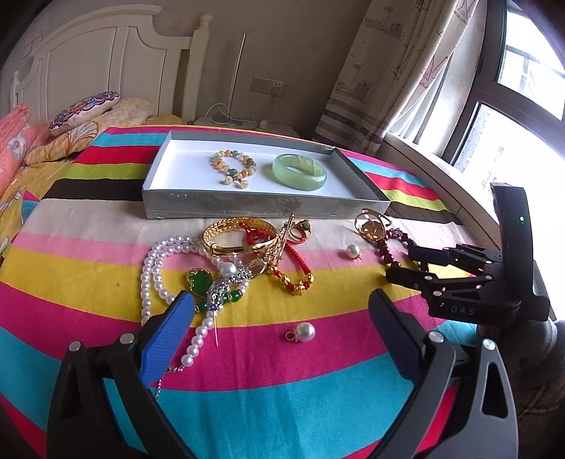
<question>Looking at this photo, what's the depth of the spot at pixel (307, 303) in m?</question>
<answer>0.162</answer>
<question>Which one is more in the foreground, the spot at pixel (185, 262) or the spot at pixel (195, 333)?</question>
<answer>spot at pixel (195, 333)</answer>
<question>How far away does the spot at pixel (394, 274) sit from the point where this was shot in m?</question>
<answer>0.189</answer>
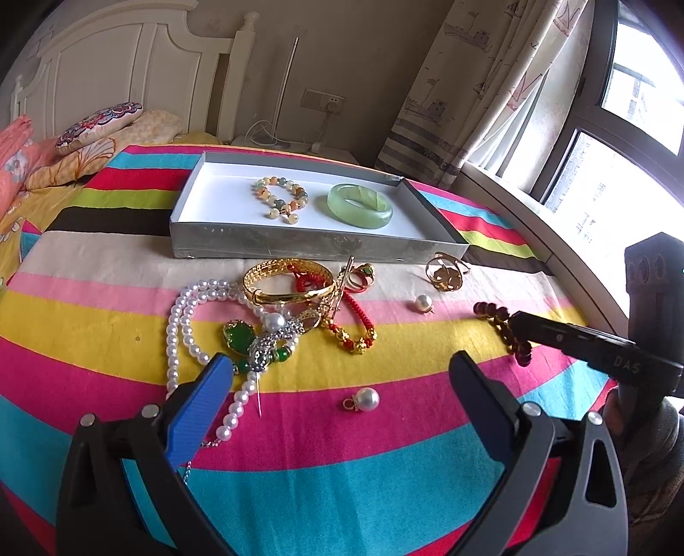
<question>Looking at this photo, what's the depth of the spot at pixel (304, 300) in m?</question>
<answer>0.151</answer>
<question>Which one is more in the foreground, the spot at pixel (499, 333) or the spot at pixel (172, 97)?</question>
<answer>spot at pixel (499, 333)</answer>
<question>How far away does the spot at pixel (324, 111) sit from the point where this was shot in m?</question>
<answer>0.965</answer>
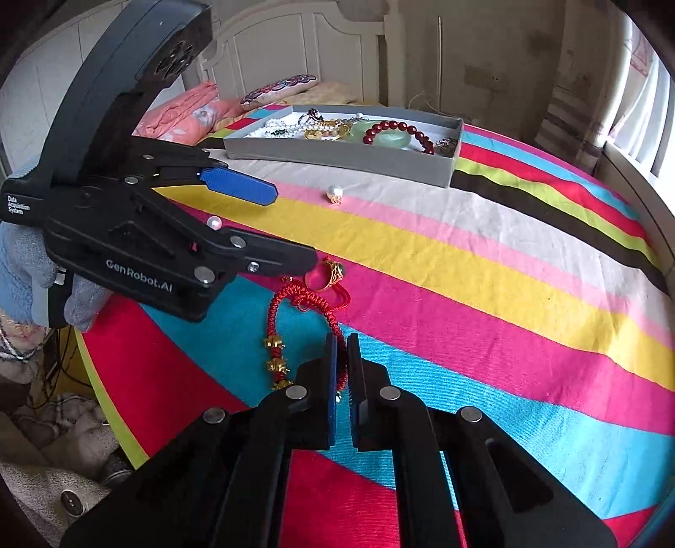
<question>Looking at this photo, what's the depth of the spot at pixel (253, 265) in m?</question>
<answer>0.108</answer>
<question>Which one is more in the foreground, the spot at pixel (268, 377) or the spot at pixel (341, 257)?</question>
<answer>spot at pixel (268, 377)</answer>
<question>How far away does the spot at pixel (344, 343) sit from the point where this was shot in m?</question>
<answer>0.129</answer>
